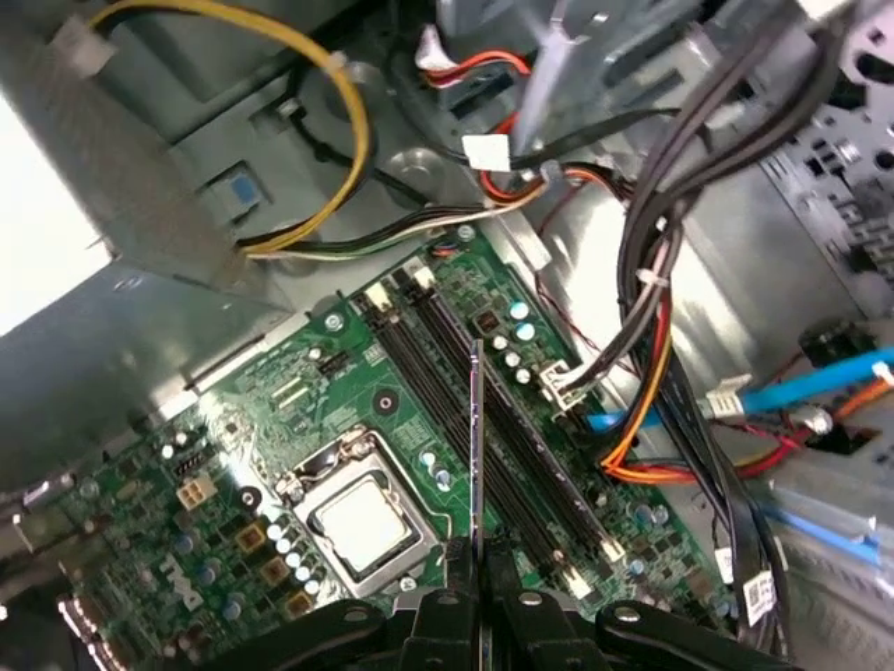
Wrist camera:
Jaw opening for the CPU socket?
Approx. 4.5 cm
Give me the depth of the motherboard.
Approx. 24.5 cm
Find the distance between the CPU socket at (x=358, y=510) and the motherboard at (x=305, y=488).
Approx. 2.6 cm
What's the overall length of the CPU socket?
Approx. 6.5 cm
